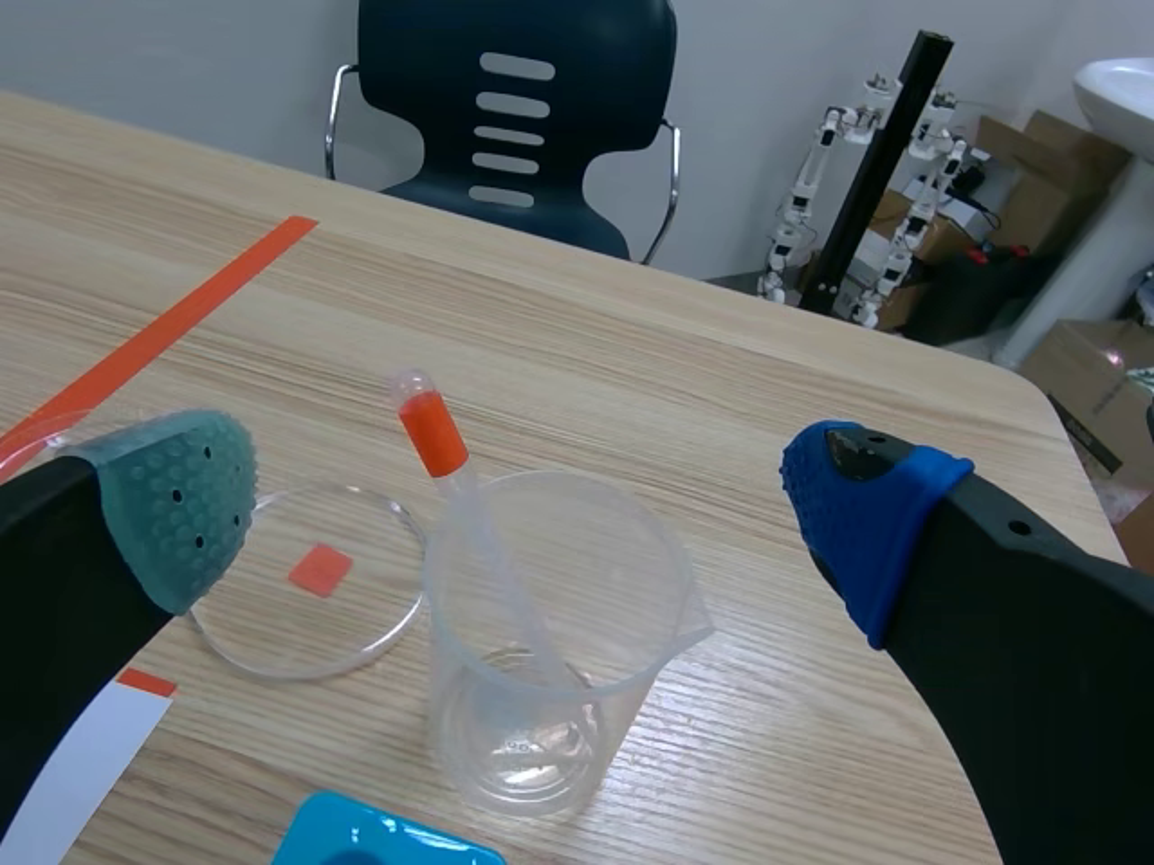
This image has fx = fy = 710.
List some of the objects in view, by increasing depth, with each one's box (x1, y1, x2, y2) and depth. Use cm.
- blue plastic object: [781, 420, 974, 649], 9.8 cm
- plastic dropper pipette: [389, 369, 577, 688], 18.6 cm
- clear petri dish: [189, 483, 426, 681], 28.7 cm
- dark blue chair: [325, 0, 680, 263], 107.1 cm
- cardboard box: [1021, 321, 1154, 575], 156.7 cm
- cardboard box: [975, 112, 1131, 256], 168.8 cm
- cardboard box: [869, 189, 975, 265], 179.3 cm

